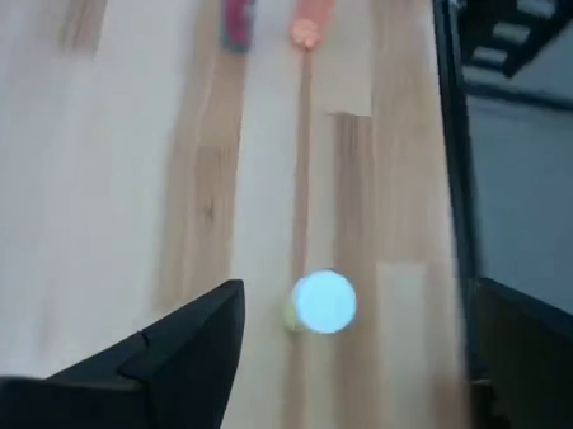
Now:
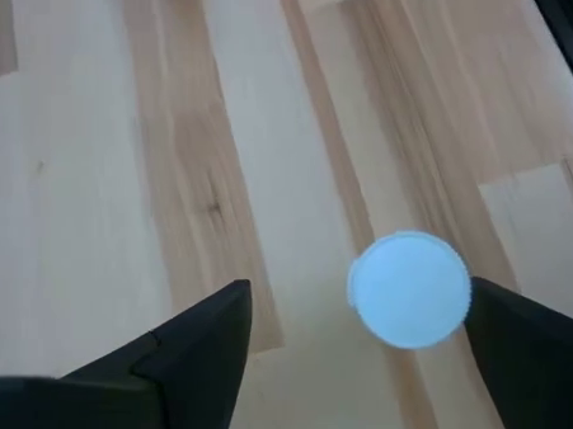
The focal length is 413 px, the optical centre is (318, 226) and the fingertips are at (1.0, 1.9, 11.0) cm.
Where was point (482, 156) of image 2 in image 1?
[384, 244]
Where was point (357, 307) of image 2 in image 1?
[298, 305]
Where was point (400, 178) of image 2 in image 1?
[334, 238]
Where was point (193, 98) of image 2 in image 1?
[218, 135]
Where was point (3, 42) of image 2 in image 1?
[89, 32]
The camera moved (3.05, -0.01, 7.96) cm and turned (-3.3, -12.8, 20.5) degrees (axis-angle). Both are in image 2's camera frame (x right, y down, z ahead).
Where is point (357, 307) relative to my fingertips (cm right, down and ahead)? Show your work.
Same point in image 1: (298, 305)
Lens distortion: small
Without the rotation = (298, 305) rotated by (3.3, 12.8, -20.5) degrees = (414, 268)
Parallax in x = 414 − 357 = 57 px
Pixels from centre = 414 − 318 = 96 px
Depth = (focal length × move right − pixels from centre × move ahead) / parallax = (413 × 3.05 − 96 × 7.96) / 57 = (1259.65 − 764.16) / 57 = 495.49 / 57 = 8.7 cm
Right of the camera = (x − centre x) × depth / focal length = (357 − 318) × 8.7 / 413 = 0.8 cm
Down from the camera = (y − centre y) × depth / focal length = (307 − 226) × 8.7 / 413 = 1.7 cm
Offset = (right, down, depth) − fingertips = (0.8, 1.7, 8.7) − (1.0, 1.9, 11.0) = (-0.2, -0.2, -2.3) cm
If I closed now, would that point be between the fingertips? yes
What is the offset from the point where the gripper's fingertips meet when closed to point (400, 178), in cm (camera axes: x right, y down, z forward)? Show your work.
Same point in image 1: (334, 238)
Lens distortion: small
Without the rotation = (334, 238) rotated by (3.3, 12.8, -20.5) degrees = (426, 191)
Parallax in x = 426 − 400 = 26 px
Pixels from centre = 426 − 318 = 108 px
Depth = (focal length × move right − pixels from centre × move ahead) / parallax = (413 × 3.05 − 108 × 7.96) / 26 = (1259.65 − 859.68) / 26 = 399.97 / 26 = 15.4 cm
Right of the camera = (x − centre x) × depth / focal length = (400 − 318) × 15.4 / 413 = 3.1 cm
Down from the camera = (y − centre y) × depth / focal length = (178 − 226) × 15.4 / 413 = -1.8 cm
Offset = (right, down, depth) − fingertips = (3.1, -1.8, 15.4) − (1.0, 1.9, 11.0) = (2.1, -3.7, 4.4) cm
If I closed now, would that point be between the fingertips? no
